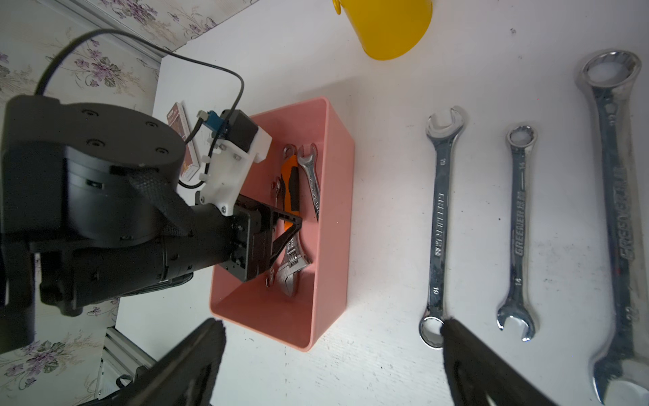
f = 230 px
The lateral move that lines the hand up with the open-ended spanner seen at (442, 137) is 5 inches to the right.
The along-axis distance from the fingertips to the small thin wrench seen at (307, 161) works out to 10 inches.
The TCP must translate sideways to align with the small thin wrench seen at (307, 161), by 1 inch to the left.
Measured along the approach axis, the fingertips are short of the open-ended spanner seen at (442, 137) by 7 inches.
